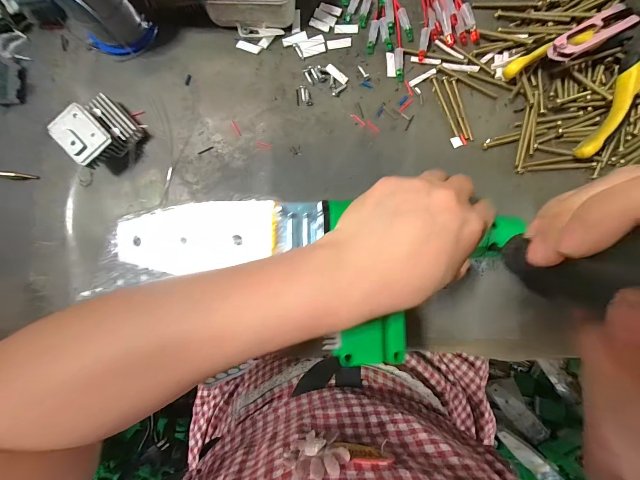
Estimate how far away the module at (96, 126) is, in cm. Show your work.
Opposite edges: (70, 103), (121, 157)
True span: about 6.2 cm
Apparent span = sqrt((121 - 70)^2 + (157 - 103)^2) = 74 px
Focal length: about 280 px
Distance from the camera = focal length * true span / apparent span = 280 * 6.2 / 74 = 23.5 cm
